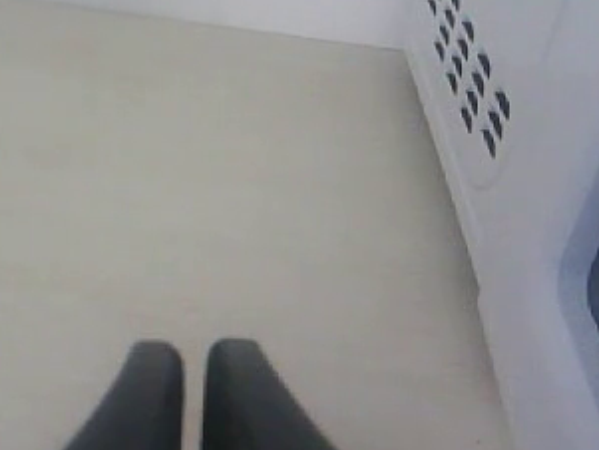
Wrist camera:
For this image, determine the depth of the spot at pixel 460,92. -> Around 54.0 cm
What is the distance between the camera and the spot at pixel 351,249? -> Around 48.3 cm
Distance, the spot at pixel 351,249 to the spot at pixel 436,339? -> Around 6.7 cm
